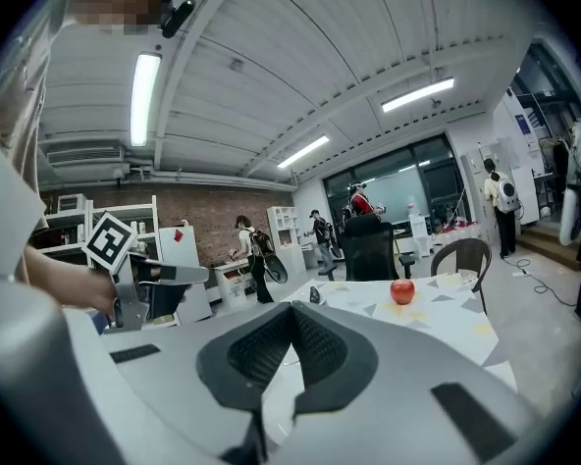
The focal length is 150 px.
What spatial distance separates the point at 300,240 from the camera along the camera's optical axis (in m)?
4.51

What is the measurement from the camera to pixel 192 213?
2688 millimetres

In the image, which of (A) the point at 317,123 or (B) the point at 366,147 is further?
(B) the point at 366,147

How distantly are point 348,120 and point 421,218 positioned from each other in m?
2.40

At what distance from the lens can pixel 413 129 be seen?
2356mm

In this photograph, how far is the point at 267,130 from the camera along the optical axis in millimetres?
2301

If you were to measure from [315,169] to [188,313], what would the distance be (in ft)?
14.91

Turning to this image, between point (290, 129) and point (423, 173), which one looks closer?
point (290, 129)

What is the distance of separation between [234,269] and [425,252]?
383.6 cm

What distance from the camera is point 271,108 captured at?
1.80 meters

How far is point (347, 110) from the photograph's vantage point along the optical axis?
79.27 inches

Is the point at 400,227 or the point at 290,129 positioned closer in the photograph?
the point at 290,129

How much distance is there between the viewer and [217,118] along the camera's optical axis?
1.73 metres

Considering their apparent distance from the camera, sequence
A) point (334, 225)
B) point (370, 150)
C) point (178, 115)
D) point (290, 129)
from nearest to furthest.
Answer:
1. point (178, 115)
2. point (290, 129)
3. point (370, 150)
4. point (334, 225)

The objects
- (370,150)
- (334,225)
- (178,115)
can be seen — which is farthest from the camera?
(334,225)

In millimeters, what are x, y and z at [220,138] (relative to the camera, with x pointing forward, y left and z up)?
(2184, 1228, 1634)

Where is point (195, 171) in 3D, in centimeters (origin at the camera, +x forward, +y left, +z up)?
(292.0, 218.1, 140.4)

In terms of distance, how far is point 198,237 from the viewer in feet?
8.88

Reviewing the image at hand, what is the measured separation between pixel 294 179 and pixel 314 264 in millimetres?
2687

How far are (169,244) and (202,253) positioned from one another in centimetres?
91.4

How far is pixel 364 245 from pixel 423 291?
89.3 centimetres

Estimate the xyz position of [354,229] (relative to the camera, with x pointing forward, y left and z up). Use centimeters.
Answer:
(130.8, -59.5, 3.0)

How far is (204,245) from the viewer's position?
9.098 feet
